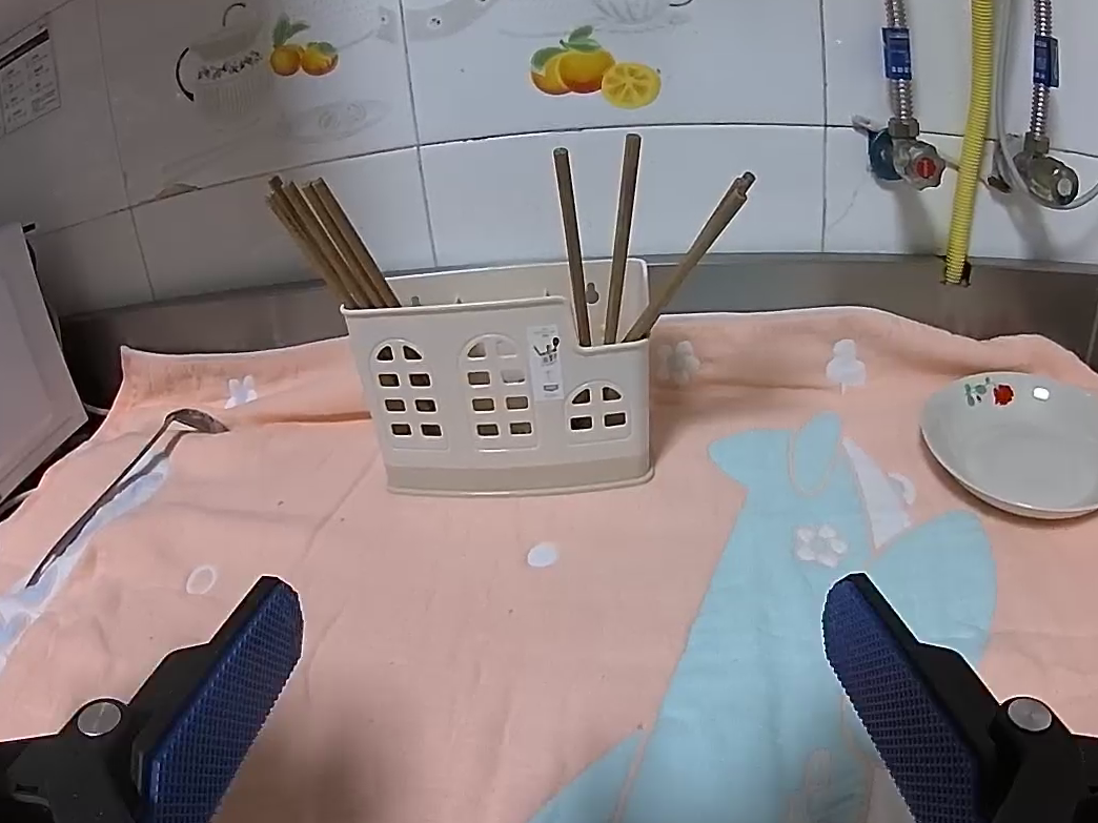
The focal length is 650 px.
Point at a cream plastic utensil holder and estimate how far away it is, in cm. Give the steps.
Position in the image: (486, 399)
Opposite edges: (364, 391), (648, 370)
Apparent size = sqrt((648 - 364)^2 + (391 - 370)^2) = 285 px
True size: about 18.7 cm
Distance = focal length * true size / apparent size = 650 * 18.7 / 285 = 42.6 cm
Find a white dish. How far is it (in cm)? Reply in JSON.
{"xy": [1035, 447], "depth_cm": 40.0}
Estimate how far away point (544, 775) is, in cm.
25.8
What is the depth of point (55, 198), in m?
0.54
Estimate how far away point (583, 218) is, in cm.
51.1
